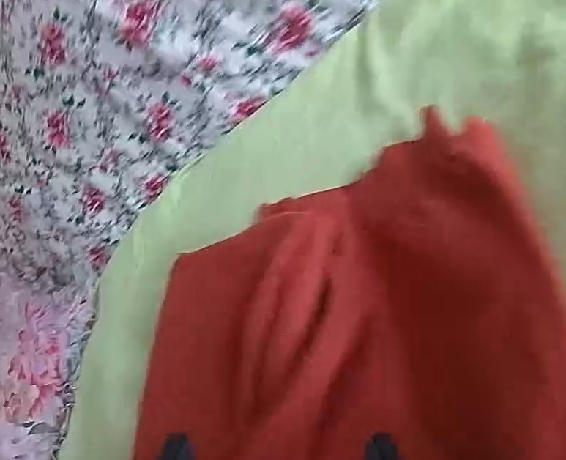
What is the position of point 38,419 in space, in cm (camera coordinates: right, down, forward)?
(-34.7, 24.9, 52.7)

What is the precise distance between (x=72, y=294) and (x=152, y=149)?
0.943 feet

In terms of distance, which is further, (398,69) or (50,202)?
(50,202)

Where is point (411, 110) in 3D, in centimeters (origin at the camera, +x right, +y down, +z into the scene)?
(8.2, -8.1, 28.0)

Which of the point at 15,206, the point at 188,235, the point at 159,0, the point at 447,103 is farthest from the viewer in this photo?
the point at 15,206

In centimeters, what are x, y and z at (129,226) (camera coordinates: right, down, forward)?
(-20.0, -1.0, 57.3)

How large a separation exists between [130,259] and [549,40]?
0.498 m

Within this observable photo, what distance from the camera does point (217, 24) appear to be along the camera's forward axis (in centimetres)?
37.1

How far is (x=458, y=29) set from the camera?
26.4 cm

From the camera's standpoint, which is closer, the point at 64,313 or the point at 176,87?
the point at 176,87

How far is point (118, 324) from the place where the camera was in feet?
1.699

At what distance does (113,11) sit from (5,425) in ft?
1.794

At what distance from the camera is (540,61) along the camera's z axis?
20.1 centimetres

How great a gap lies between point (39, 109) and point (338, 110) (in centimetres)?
32.9

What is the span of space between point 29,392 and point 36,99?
1.299 feet

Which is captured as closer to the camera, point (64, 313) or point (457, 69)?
point (457, 69)

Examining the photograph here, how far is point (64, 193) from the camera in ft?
1.758

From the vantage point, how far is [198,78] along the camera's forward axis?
1.338ft

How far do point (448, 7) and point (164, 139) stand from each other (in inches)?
12.33

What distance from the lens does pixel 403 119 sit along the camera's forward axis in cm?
28.4

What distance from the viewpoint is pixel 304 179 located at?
336 millimetres

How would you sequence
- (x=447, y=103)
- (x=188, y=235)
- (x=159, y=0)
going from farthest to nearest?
1. (x=188, y=235)
2. (x=159, y=0)
3. (x=447, y=103)

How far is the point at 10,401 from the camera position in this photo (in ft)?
1.720
